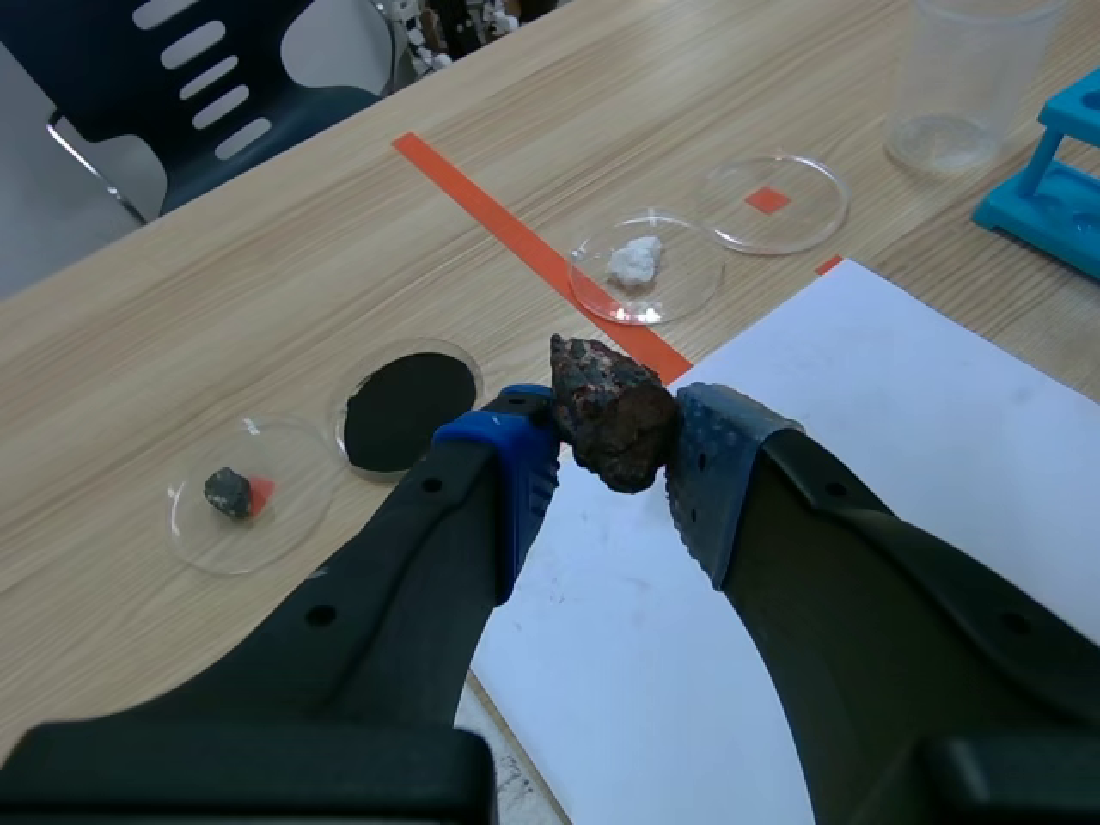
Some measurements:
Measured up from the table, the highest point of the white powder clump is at 0.016 meters.
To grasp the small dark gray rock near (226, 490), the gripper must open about 0.026 meters.
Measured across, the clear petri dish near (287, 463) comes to 0.093 meters.
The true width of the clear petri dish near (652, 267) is 0.092 meters.
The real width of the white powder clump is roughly 0.029 meters.
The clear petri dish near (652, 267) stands 0.016 meters high.
